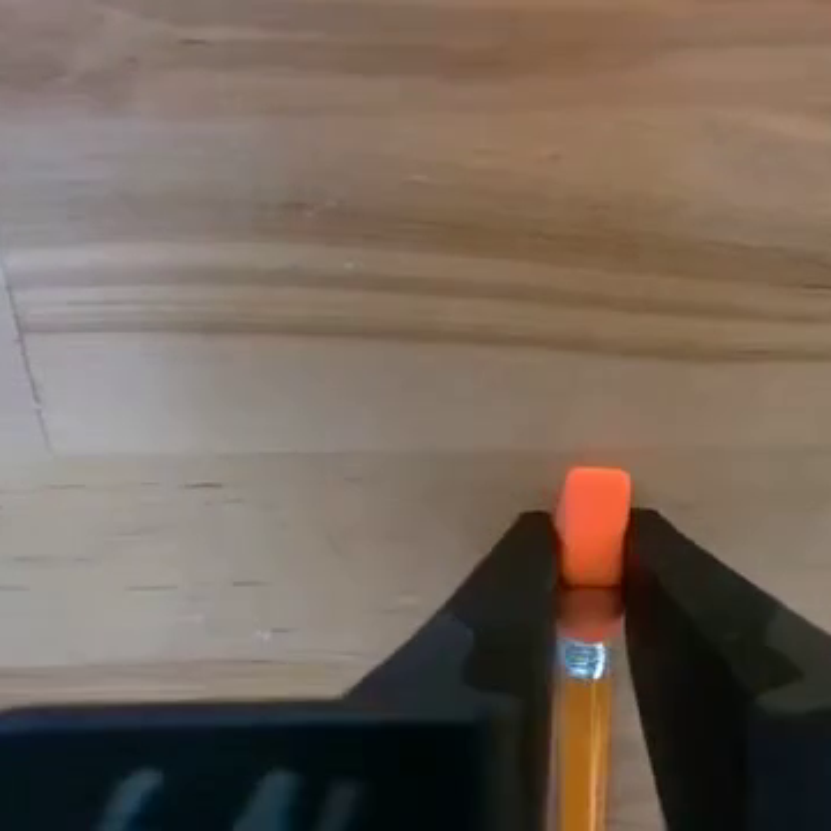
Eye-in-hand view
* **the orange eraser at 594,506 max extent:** 16 mm.
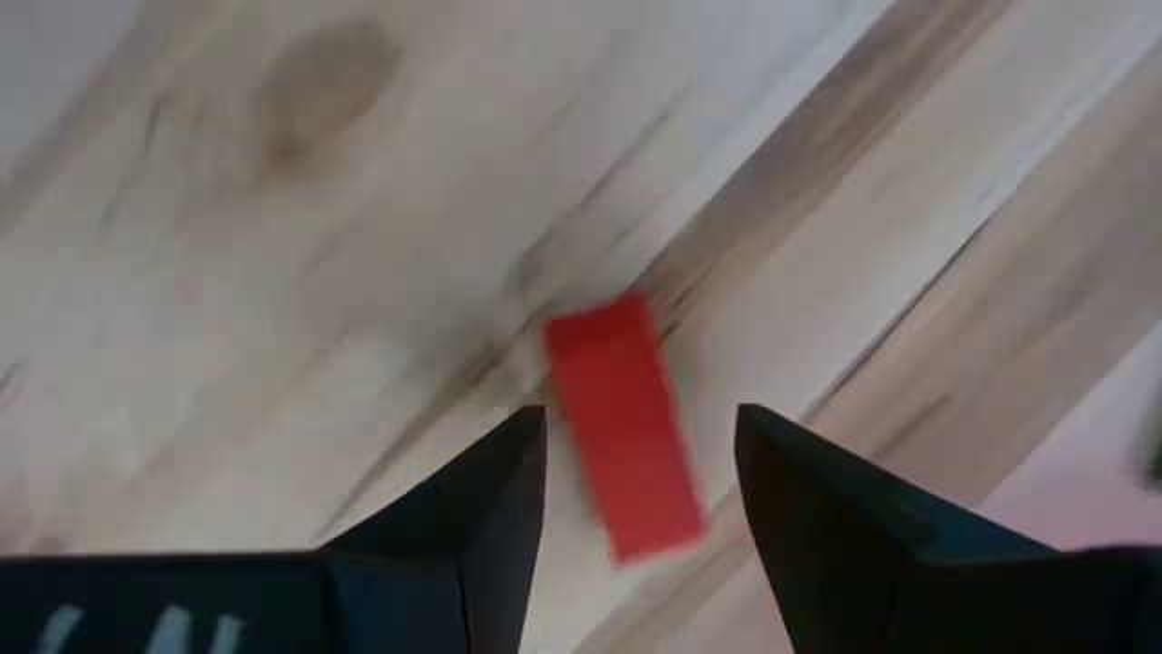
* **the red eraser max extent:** 50 mm.
